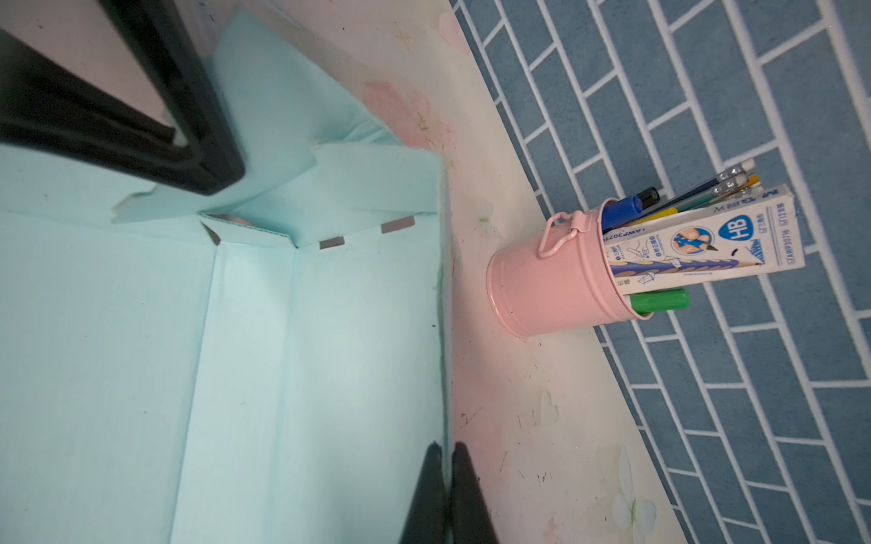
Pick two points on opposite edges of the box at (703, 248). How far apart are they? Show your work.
True span ≈ 5.1 cm
Opposite edges: (696, 209), (710, 280)
Apparent span = √((710 - 696)² + (280 - 209)²) = 72 px
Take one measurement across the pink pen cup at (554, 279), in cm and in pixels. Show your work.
True span ≈ 11.3 cm
Opposite edges: (489, 298), (608, 264)
Apparent span = √((608 - 489)² + (298 - 264)²) = 124 px
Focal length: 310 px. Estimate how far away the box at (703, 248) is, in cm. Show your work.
Distance = focal length · true span / apparent span = 310 · 5.1 / 72 = 22.0 cm
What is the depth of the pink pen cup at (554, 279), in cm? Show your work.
Distance = focal length · true span / apparent span = 310 · 11.3 / 124 = 28.2 cm
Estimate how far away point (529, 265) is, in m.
0.273
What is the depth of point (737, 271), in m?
0.212
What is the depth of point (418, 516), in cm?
6.7
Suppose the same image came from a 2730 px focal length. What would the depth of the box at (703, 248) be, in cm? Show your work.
Distance = focal length · true span / apparent span = 2730 · 5.1 / 72 = 193.4 cm
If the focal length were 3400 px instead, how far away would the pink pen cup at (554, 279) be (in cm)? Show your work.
Distance = focal length · true span / apparent span = 3400 · 11.3 / 124 = 309.8 cm
